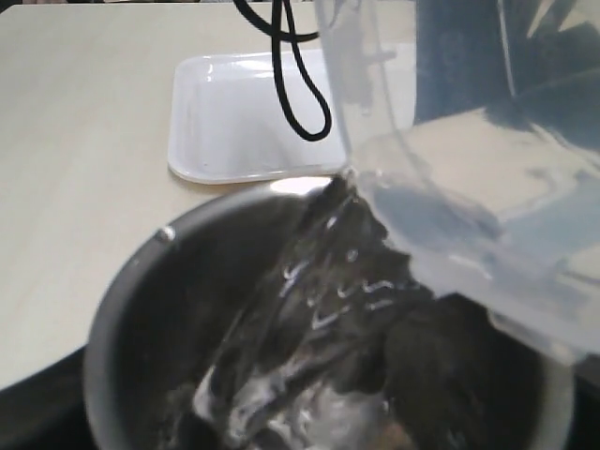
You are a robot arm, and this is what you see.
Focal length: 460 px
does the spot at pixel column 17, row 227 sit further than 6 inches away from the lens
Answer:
Yes
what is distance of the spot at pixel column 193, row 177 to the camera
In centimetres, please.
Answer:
Estimated at 26.2 centimetres.
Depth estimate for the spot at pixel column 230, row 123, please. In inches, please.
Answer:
Around 13.0 inches.
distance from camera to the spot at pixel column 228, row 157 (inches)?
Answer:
Depth: 11.5 inches.
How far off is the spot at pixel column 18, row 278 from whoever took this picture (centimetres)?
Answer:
I'd say 20.7 centimetres.
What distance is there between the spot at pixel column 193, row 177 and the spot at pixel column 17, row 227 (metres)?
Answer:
Somewhere around 0.091 metres.
